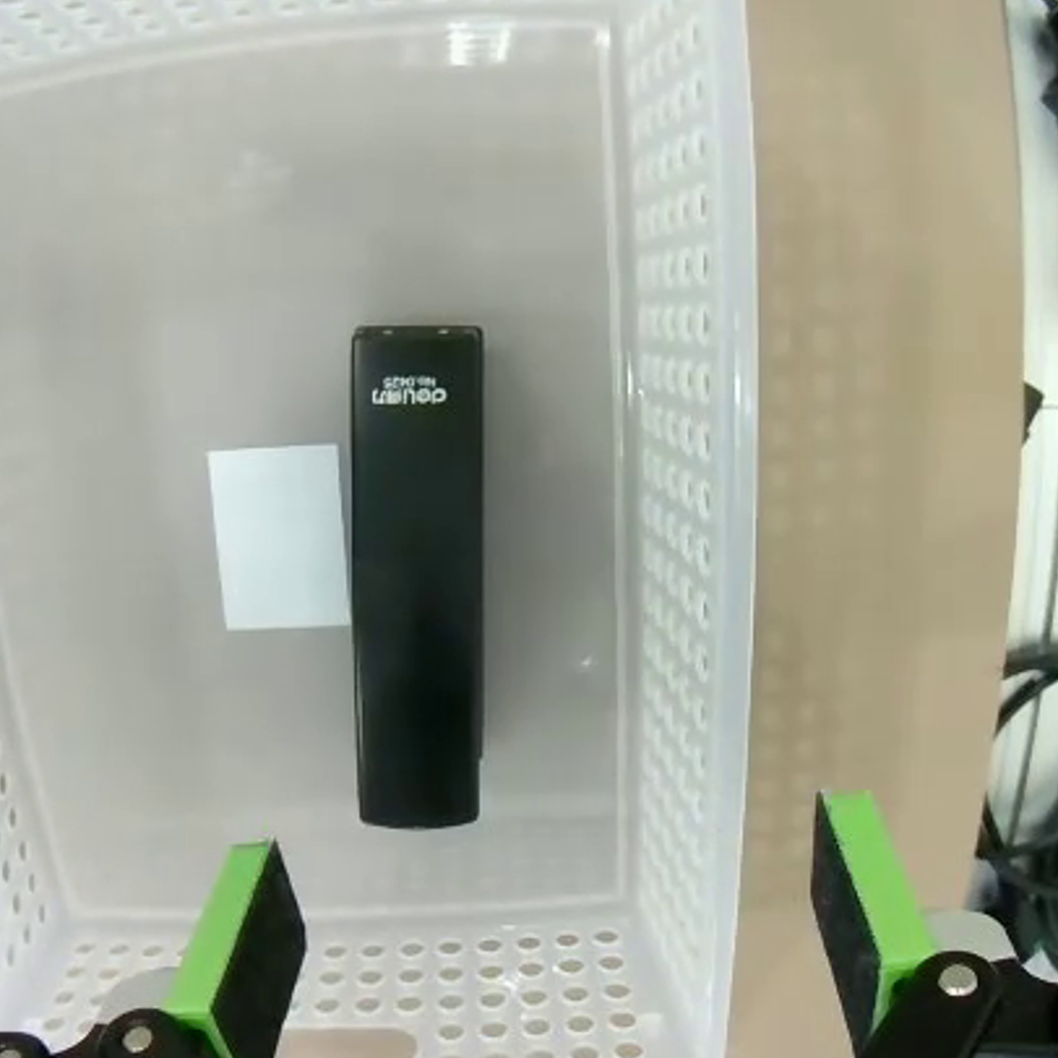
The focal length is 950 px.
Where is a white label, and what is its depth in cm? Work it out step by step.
Position in the image: (277, 496)
Edges: (272, 449), (286, 626)
Span in pixels = √((286 - 272)² + (626 - 449)²) = 178 px
True span ≈ 4.9 cm
Depth = focal length × true span / span in pixels = 950 × 4.9 / 178 = 26.2 cm
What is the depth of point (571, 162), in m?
0.225
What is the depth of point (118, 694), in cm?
26.1
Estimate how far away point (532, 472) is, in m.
0.248
